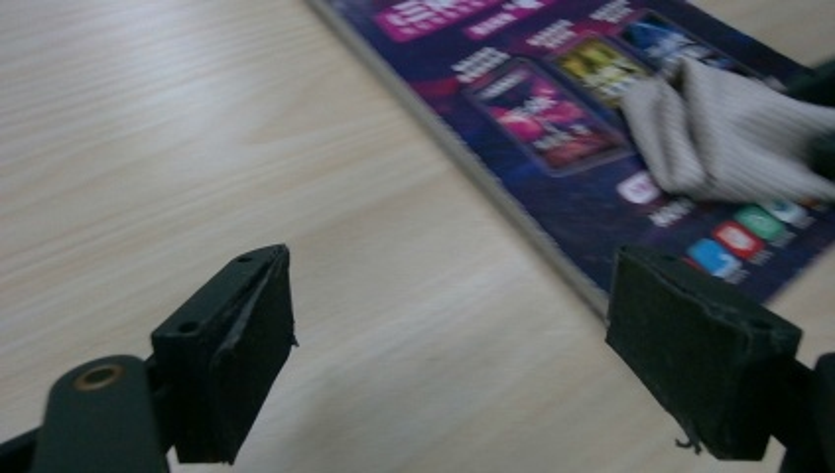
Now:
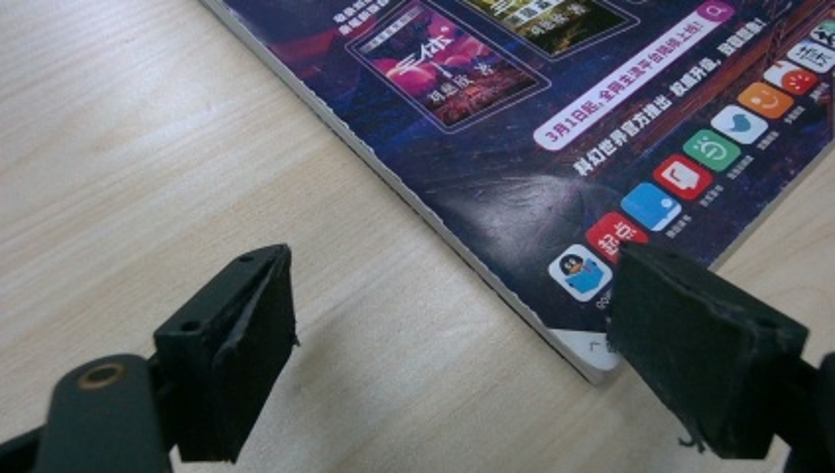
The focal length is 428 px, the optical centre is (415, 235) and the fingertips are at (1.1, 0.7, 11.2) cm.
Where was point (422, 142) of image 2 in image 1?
[532, 180]
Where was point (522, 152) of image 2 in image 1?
[612, 200]
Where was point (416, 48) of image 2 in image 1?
[524, 103]
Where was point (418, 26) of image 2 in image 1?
[526, 86]
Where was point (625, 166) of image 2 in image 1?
[689, 223]
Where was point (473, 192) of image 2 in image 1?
[574, 225]
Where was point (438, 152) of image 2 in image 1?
[546, 190]
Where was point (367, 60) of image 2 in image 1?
[482, 106]
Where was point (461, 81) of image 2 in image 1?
[562, 136]
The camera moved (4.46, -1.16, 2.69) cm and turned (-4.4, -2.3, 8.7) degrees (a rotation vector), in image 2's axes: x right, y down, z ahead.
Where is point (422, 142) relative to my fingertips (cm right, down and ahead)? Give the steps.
In image 1: (532, 180)
Lens distortion: small
With the camera's turn undone = (532, 180) rotated by (4.4, 2.3, -8.7) degrees = (540, 127)
Disparity in x = 540 - 422 = 118 px
Pixels from centre = 540 - 415 = 125 px
Depth = (focal length * move right - pixels from centre * move ahead) / disparity = (428 * 4.46 - 125 * 2.69) / 118 = (1908.88 - 336.25) / 118 = 1572.63 / 118 = 13.3 cm
Right of the camera = (x - centre x) * depth / focal length = (422 - 415) * 13.3 / 428 = 0.2 cm
Down from the camera = (y - centre y) * depth / focal length = (142 - 235) * 13.3 / 428 = -2.9 cm
Offset = (right, down, depth) - fingertips = (0.2, -2.9, 13.3) - (1.1, 0.7, 11.2) = (-0.9, -3.6, 2.1) cm
Between the fingers? no
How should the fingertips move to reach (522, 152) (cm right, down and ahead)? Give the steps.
In image 1: (612, 200)
Lens distortion: small
With the camera's turn undone = (612, 200) rotated by (4.4, 2.3, -8.7) degrees = (625, 134)
Disparity in x = 625 - 522 = 103 px
Pixels from centre = 625 - 415 = 210 px
Depth = (focal length * move right - pixels from centre * move ahead) / disparity = (428 * 4.46 - 210 * 2.69) / 103 = (1908.88 - 564.9) / 103 = 1343.98 / 103 = 13.0 cm
Right of the camera = (x - centre x) * depth / focal length = (522 - 415) * 13.0 / 428 = 3.2 cm
Down from the camera = (y - centre y) * depth / focal length = (152 - 235) * 13.0 / 428 = -2.5 cm
Offset = (right, down, depth) - fingertips = (3.2, -2.5, 13.0) - (1.1, 0.7, 11.2) = (2.1, -3.2, 1.8) cm
Between the fingers? no
